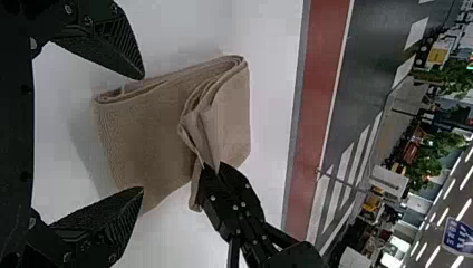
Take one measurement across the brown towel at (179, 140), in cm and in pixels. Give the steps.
Actual size: about 21.1 cm
Opposite edges: (109, 162), (249, 120)
Size in pixels = sqrt((249 - 109)^2 + (162 - 120)^2) = 146 px
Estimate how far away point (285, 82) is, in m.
0.522
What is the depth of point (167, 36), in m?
0.291
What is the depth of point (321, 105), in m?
2.823
